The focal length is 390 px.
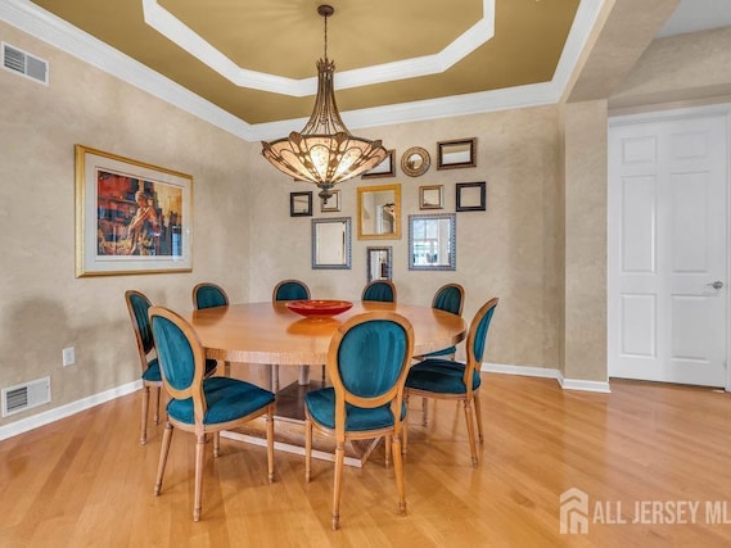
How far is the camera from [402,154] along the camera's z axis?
4.15m

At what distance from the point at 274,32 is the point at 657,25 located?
2452mm

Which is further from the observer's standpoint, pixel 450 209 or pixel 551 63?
pixel 450 209

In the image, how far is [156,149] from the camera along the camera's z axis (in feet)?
11.2

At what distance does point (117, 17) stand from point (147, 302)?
1921 mm

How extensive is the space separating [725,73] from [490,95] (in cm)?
171

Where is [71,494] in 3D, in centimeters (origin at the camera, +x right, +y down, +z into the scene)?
(-139, 104, 179)

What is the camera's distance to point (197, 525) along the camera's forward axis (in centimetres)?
161

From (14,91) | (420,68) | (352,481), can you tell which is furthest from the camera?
(420,68)

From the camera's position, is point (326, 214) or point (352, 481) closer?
point (352, 481)

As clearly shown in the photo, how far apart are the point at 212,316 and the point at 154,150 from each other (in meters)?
1.86

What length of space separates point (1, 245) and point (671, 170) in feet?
16.7

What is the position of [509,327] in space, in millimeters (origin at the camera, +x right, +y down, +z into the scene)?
(1405, 528, 3875)

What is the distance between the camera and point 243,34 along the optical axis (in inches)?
115

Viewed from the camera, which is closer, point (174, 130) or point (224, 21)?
point (224, 21)

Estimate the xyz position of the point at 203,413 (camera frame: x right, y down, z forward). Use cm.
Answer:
(-71, 61, 168)

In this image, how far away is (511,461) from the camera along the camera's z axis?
2.17 m

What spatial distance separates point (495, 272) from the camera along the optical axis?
3894mm

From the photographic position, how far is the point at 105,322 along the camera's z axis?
299 cm

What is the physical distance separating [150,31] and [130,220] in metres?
1.41

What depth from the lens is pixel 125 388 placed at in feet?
10.3

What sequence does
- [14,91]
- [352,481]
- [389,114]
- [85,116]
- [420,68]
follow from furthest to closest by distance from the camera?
[389,114] > [420,68] > [85,116] > [14,91] > [352,481]

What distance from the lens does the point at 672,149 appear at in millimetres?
3478
